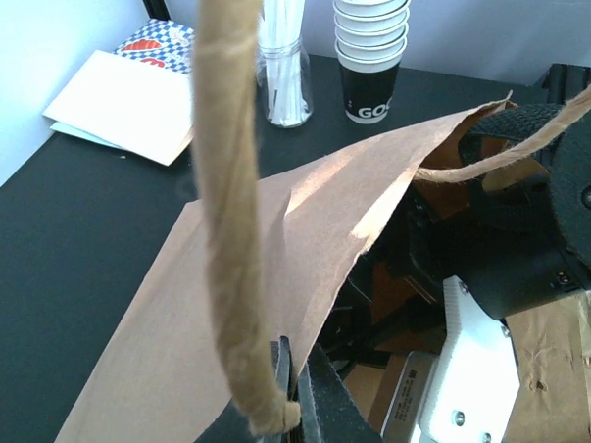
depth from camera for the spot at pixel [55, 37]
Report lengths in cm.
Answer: Roughly 61.6 cm from the viewpoint.
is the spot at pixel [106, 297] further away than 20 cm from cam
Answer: yes
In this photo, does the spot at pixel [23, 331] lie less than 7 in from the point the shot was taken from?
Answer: no
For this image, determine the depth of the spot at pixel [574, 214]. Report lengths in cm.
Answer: I'd say 9.8 cm.
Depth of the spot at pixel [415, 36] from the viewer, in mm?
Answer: The depth is 637 mm.
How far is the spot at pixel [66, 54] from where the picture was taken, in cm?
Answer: The camera is 63.9 cm from the spot at pixel [66, 54].
